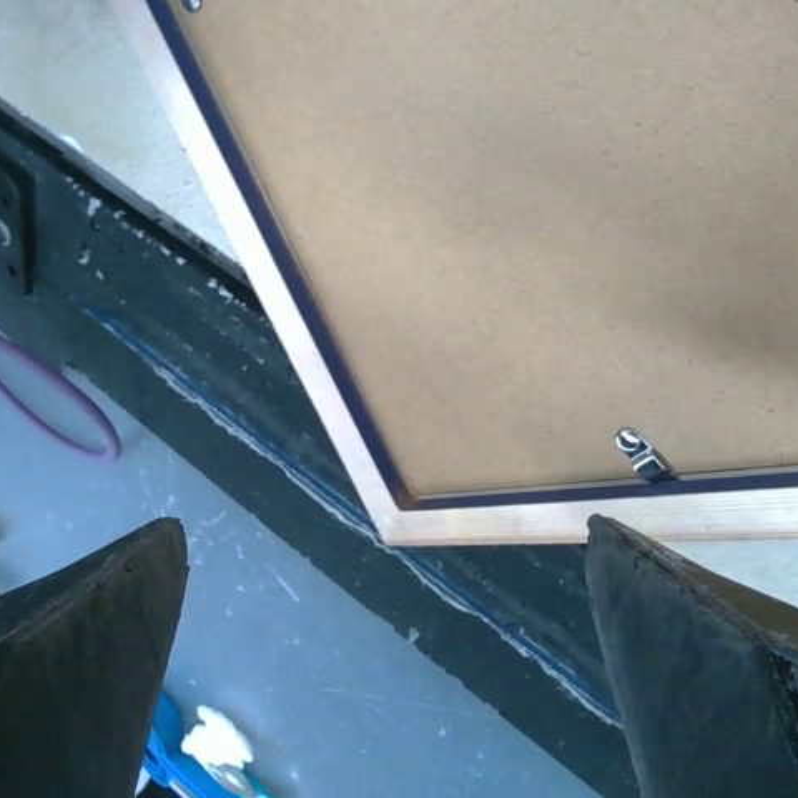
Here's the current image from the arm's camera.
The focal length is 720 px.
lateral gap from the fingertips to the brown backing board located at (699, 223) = right by 0.076 metres
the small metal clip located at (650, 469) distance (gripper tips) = 0.101 metres
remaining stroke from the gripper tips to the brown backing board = 0.068 metres
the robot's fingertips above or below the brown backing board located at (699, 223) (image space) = below
